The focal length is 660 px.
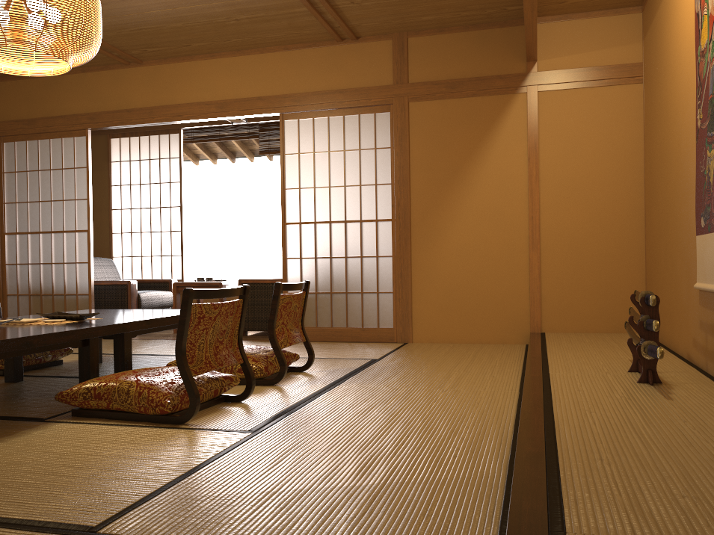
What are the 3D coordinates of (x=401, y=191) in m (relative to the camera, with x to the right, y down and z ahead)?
(0.36, -0.61, 5.35)

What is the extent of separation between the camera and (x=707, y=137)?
3.03 m

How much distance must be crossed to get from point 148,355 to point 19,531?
334 centimetres

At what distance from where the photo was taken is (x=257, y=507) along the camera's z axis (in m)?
1.71

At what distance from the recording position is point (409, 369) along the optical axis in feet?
13.0

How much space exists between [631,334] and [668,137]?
1.42 meters

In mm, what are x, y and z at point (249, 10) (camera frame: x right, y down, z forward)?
(-782, -1871, 4838)

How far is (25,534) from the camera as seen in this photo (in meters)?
1.56

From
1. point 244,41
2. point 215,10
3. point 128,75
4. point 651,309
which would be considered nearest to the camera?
point 651,309

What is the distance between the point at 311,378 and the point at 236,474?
1.71 meters

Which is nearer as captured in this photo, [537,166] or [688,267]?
[688,267]

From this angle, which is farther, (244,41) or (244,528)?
(244,41)

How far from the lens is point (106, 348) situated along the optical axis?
5.32m

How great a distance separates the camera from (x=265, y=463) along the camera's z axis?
2.09 metres

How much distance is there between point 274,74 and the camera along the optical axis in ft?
18.5

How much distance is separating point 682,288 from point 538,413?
5.93ft

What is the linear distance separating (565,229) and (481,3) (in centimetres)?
177

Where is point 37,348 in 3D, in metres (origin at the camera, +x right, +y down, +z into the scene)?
(-1.42, 0.36, 2.96)

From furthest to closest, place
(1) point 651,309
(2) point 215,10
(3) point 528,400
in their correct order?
1. (2) point 215,10
2. (1) point 651,309
3. (3) point 528,400

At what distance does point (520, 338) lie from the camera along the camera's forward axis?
5.11 metres

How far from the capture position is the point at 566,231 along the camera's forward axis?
5.02 meters

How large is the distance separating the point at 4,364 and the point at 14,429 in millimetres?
1518

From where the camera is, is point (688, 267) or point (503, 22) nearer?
point (688, 267)
